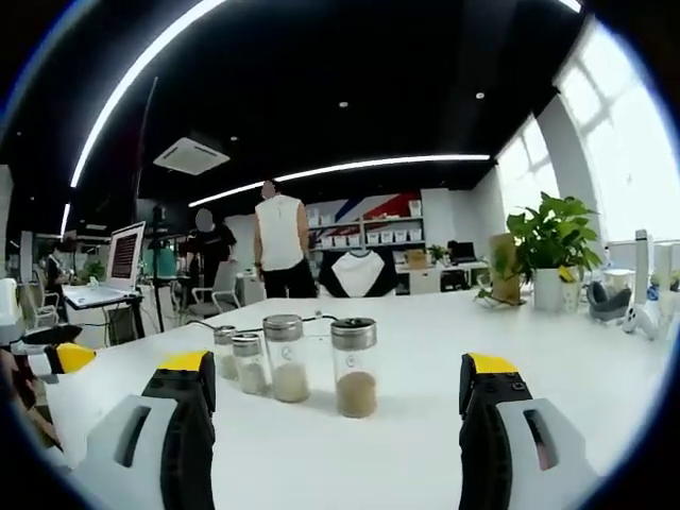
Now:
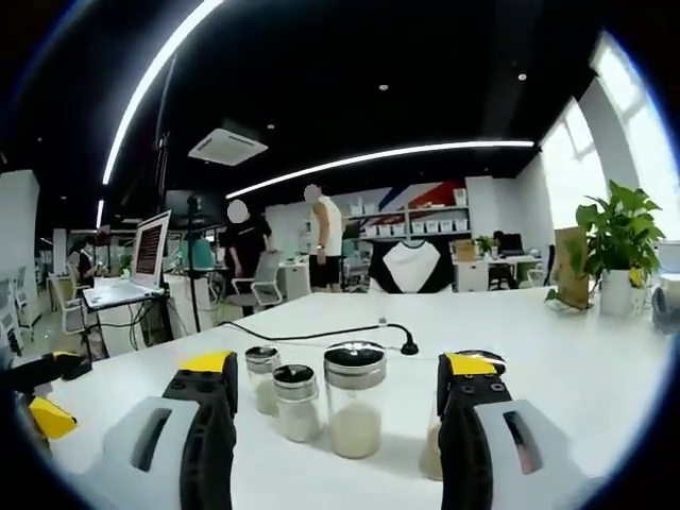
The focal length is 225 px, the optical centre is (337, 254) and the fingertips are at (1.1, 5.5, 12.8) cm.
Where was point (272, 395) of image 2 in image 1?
[235, 363]
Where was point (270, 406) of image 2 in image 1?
[233, 373]
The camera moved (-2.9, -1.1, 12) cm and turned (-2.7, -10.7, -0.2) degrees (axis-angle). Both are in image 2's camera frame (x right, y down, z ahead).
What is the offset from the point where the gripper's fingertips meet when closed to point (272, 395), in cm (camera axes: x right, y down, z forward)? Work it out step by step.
Same point in image 1: (235, 363)
Lens distortion: too large to triangulate
Estimated depth ≈ 23.2 cm
Right of the camera ≈ -8.1 cm
Down from the camera ≈ 17.7 cm
From the fingertips = (right, down, depth) - fingertips = (-8.1, 17.7, 23.2) - (1.1, 5.5, 12.8) = (-9.2, 12.2, 10.4) cm
Would the fingertips close on that exact spot? no
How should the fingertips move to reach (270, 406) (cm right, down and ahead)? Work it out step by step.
Same point in image 1: (233, 373)
Lens distortion: too large to triangulate
Estimated depth ≈ 23.2 cm
Right of the camera ≈ -8.7 cm
Down from the camera ≈ 19.6 cm
From the fingertips = (right, down, depth) - fingertips = (-8.7, 19.6, 23.2) - (1.1, 5.5, 12.8) = (-9.8, 14.1, 10.4) cm
Would the fingertips close on that exact spot? no
